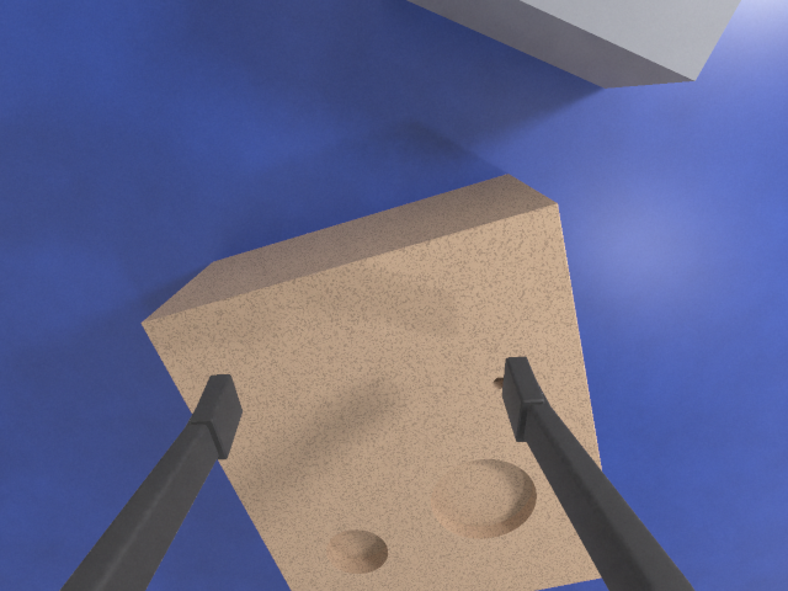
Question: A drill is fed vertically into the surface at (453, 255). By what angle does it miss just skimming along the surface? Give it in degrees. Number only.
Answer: 90

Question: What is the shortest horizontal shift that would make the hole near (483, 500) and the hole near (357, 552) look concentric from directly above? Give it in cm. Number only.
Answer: 7

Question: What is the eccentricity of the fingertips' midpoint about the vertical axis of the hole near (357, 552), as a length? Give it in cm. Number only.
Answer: 12

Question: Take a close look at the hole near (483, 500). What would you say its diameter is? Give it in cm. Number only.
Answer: 5

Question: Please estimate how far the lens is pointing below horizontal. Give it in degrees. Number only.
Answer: 68

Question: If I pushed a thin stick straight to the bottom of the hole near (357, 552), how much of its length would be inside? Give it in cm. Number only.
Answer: 1

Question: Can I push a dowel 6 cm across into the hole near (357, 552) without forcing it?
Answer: no

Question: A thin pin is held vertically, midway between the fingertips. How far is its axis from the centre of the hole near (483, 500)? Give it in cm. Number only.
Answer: 10

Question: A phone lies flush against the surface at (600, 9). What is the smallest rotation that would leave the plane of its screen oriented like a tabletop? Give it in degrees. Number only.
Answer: 0

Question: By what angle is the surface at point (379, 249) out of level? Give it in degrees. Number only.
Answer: 89

